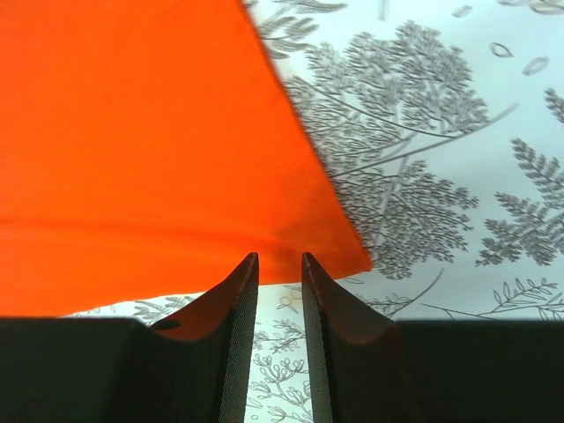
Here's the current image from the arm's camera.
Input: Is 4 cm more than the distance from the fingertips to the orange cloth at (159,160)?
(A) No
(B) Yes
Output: (A) No
